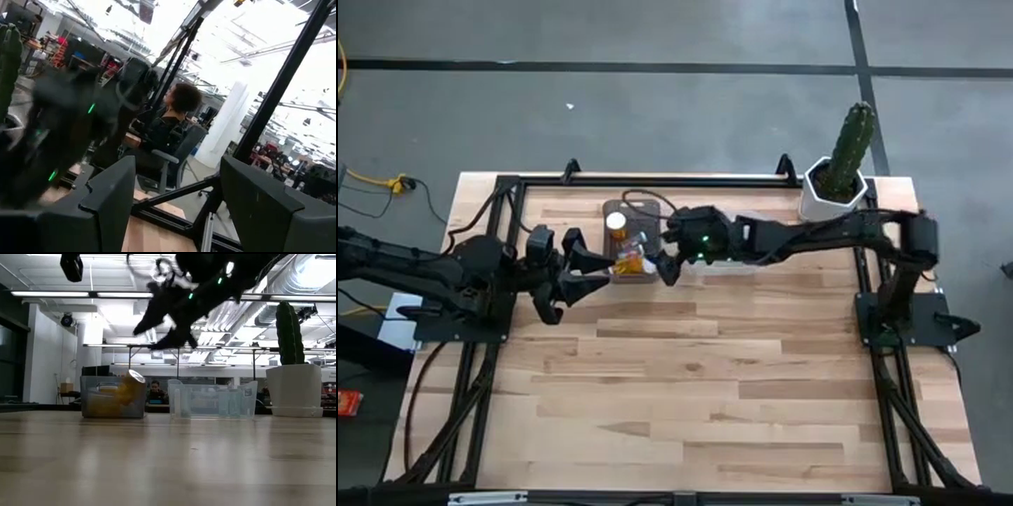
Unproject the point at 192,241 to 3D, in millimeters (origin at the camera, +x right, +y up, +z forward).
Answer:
(81, -378, 736)

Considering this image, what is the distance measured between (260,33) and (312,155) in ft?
9.198

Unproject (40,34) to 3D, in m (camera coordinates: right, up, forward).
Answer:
(-2.799, 2.001, 4.852)

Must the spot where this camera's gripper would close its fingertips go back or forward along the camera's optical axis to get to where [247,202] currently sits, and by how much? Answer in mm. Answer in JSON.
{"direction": "back", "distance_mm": 29}

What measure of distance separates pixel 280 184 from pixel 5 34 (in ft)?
2.006

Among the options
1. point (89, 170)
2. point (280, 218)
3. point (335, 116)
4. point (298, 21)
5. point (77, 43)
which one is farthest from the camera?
point (77, 43)

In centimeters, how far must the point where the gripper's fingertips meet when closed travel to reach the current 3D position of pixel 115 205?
4.5

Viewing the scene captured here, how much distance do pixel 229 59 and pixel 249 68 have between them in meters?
0.527

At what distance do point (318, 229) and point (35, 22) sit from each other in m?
6.022

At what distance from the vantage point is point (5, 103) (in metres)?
0.525

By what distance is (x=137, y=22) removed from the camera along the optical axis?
202.22 inches

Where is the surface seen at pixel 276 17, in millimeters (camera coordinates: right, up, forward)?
(1742, 1745, 3670)

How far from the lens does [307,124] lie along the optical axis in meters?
4.937

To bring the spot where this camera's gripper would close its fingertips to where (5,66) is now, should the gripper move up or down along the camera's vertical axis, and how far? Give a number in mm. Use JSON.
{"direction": "up", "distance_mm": 154}

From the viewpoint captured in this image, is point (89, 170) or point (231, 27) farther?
point (231, 27)

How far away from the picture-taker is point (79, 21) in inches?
197.52

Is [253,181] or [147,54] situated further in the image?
[147,54]

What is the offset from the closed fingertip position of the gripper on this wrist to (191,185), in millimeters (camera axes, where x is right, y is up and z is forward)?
(67, -167, 607)

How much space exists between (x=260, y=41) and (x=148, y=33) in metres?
2.399

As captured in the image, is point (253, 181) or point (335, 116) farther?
point (335, 116)

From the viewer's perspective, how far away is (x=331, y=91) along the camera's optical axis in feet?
14.496

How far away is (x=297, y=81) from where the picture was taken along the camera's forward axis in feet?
15.526

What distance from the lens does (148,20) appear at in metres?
4.931

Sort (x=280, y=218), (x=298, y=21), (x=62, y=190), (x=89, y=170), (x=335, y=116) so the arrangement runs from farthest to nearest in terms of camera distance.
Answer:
1. (x=335, y=116)
2. (x=298, y=21)
3. (x=89, y=170)
4. (x=62, y=190)
5. (x=280, y=218)

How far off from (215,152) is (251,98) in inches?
56.35

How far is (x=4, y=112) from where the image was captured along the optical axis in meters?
0.530

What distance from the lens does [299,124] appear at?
4975 mm
